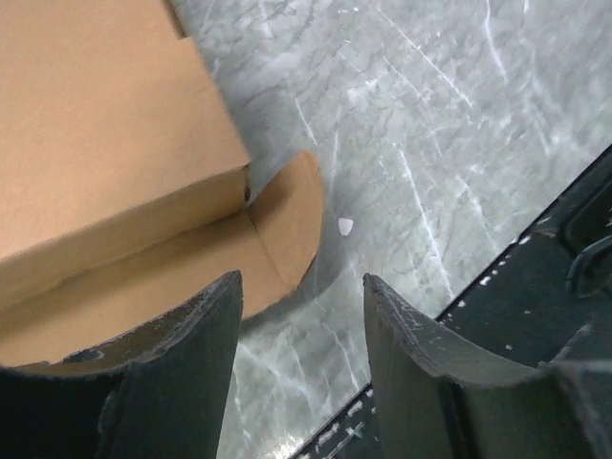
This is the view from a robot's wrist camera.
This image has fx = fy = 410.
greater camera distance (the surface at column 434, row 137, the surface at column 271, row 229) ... The surface at column 434, row 137
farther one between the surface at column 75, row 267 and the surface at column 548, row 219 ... The surface at column 548, row 219
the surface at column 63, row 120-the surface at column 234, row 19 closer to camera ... The surface at column 63, row 120
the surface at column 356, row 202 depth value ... 236 mm
